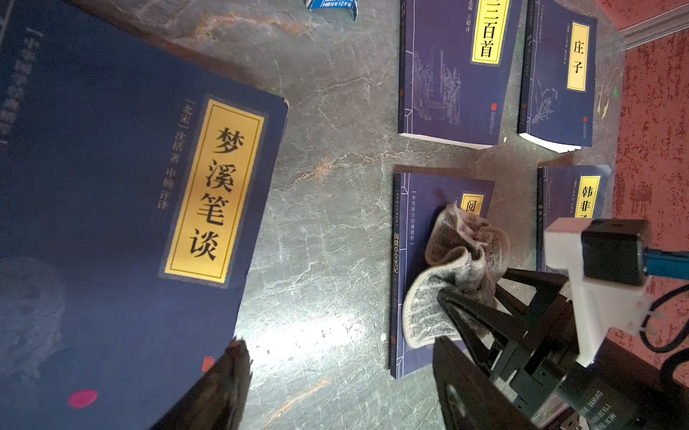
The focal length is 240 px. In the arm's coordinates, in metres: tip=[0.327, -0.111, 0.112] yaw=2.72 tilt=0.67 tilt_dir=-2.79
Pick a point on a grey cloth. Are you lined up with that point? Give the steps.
Grey cloth: at (467, 248)
Going straight down, the gripper lands at: (276, 281)
Gap right in the image ≈ 0.183 m
Gap up in the image ≈ 0.014 m
Image right, in the arm's axes = (cos(yaw), sin(yaw)) = (cos(2.72), sin(2.72)) = (-0.912, 0.409)
Image up, in the arm's axes = (-sin(yaw), cos(yaw)) = (-0.409, -0.912)
Move = gap right × image right + gap up × image up = 0.183 × (-0.912, 0.409) + 0.014 × (-0.409, -0.912) = (-0.173, 0.062) m
Target = tip + move = (0.327, -0.111) + (-0.173, 0.062) = (0.154, -0.049) m
Length of the move = √((-0.173)² + 0.062²) = 0.184 m
Lined up (within 0.02 m)? 0.184 ≥ 0.02, so no
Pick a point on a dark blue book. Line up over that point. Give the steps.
Dark blue book: at (455, 38)
Going straight down, the gripper lands at: (276, 281)
Gap right in the image ≈ 0.178 m
Gap up in the image ≈ 0.215 m
Image right, in the arm's axes = (cos(yaw), sin(yaw)) = (cos(2.72), sin(2.72)) = (-0.912, 0.409)
Image up, in the arm's axes = (-sin(yaw), cos(yaw)) = (-0.409, -0.912)
Move = gap right × image right + gap up × image up = 0.178 × (-0.912, 0.409) + 0.215 × (-0.409, -0.912) = (-0.250, -0.123) m
Target = tip + move = (0.327, -0.111) + (-0.250, -0.123) = (0.077, -0.234) m
Length of the move = √((-0.250)² + (-0.123)²) = 0.279 m
Lined up before moving (within 0.02 m)? 0.279 ≥ 0.02, so no
